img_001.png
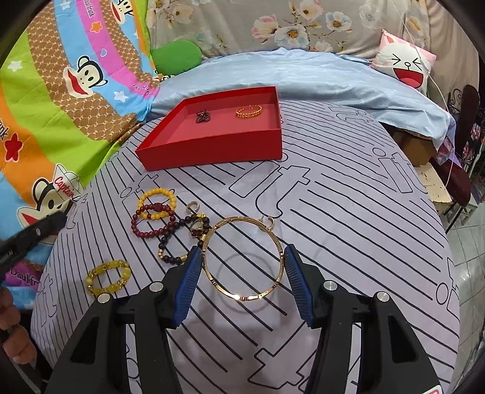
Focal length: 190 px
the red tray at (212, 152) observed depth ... 26 cm
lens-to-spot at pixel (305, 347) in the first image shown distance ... 12 cm
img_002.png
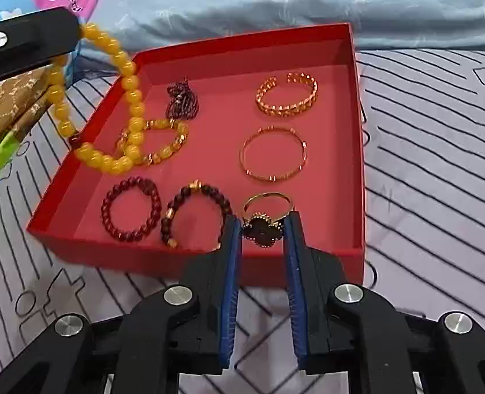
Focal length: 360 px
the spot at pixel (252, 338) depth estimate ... 21 cm
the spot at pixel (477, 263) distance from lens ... 19 cm
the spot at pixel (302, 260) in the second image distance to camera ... 9 cm
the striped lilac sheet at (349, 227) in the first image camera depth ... 18 cm
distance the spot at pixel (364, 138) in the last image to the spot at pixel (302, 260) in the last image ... 21 cm
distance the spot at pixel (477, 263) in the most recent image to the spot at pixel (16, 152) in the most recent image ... 52 cm
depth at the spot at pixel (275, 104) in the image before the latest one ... 40 cm
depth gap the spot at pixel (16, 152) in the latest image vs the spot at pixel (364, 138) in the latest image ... 14 cm
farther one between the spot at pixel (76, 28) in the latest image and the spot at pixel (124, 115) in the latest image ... the spot at pixel (124, 115) in the latest image
